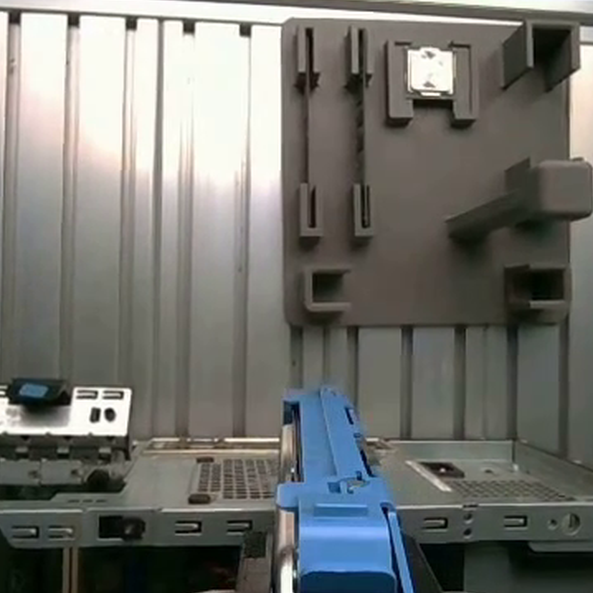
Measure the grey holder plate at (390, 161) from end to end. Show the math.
Physical size ≈ 21.6 cm
Endpoints: (436, 23), (436, 324)
Size in the image = 324 − 23 = 301 px
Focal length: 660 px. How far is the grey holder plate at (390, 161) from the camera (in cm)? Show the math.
Distance = focal length × physical size / size in the image = 660 × 21.6 / 301 = 47.4 cm
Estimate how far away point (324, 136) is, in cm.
46.1
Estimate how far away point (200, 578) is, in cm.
43.5
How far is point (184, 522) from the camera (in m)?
0.283
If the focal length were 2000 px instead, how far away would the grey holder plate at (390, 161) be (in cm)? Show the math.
Distance = focal length × physical size / size in the image = 2000 × 21.6 / 301 = 143.5 cm
